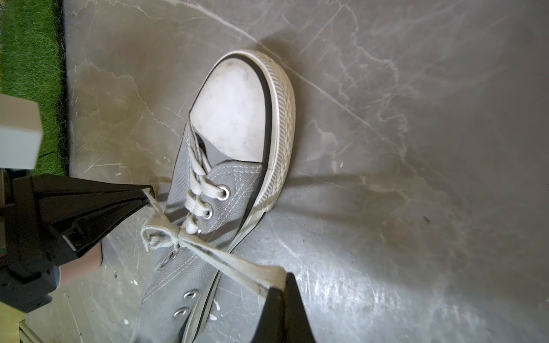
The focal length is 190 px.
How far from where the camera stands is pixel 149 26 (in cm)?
22.0

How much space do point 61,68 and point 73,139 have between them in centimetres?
11.8

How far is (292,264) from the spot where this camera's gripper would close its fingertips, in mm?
52

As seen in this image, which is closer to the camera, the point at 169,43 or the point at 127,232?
the point at 169,43

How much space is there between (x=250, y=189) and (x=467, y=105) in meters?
0.121

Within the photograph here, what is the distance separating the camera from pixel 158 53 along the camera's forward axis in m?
0.213

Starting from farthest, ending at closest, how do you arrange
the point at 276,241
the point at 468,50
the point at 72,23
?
the point at 72,23
the point at 276,241
the point at 468,50

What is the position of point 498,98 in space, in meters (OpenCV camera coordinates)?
(0.107, -0.034, 0.094)

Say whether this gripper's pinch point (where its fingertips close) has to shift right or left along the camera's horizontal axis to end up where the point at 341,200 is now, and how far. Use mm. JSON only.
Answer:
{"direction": "right", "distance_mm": 40}

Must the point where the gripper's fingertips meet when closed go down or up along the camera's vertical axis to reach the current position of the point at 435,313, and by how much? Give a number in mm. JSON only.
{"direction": "down", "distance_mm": 23}

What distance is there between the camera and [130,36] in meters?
0.239

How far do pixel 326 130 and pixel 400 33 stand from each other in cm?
6.5

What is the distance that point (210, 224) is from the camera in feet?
0.381

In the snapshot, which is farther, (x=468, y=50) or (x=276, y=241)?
(x=276, y=241)

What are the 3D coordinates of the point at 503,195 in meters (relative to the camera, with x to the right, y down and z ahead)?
(0.109, 0.010, 0.094)

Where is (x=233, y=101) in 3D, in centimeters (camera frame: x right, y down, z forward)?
(-2.6, -3.6, 10.6)

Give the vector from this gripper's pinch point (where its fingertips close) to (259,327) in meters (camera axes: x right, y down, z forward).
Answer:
(-0.008, -0.003, -0.031)

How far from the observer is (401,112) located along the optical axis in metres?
0.112

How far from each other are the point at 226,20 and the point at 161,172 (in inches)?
6.18

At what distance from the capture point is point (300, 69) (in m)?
0.139

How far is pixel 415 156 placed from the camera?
110mm

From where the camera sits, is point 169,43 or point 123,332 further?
point 123,332

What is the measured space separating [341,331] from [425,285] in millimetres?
61

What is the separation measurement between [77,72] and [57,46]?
74 mm

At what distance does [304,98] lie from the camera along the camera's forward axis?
138mm

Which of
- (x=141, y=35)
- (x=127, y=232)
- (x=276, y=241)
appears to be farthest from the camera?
(x=127, y=232)

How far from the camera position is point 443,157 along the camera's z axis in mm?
104
